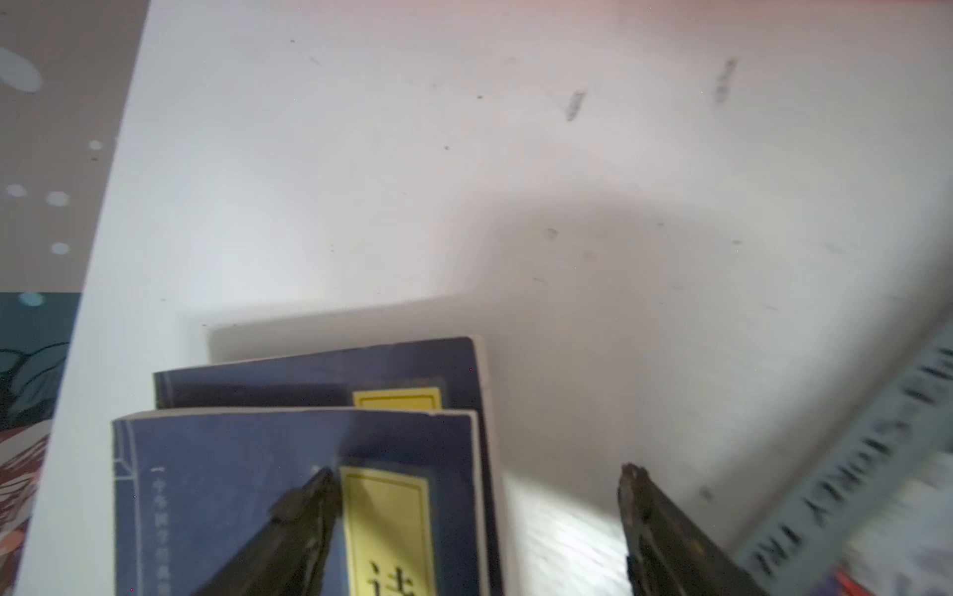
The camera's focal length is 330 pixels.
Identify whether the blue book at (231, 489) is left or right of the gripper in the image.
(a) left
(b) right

a

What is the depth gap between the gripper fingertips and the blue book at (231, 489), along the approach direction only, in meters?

0.006m

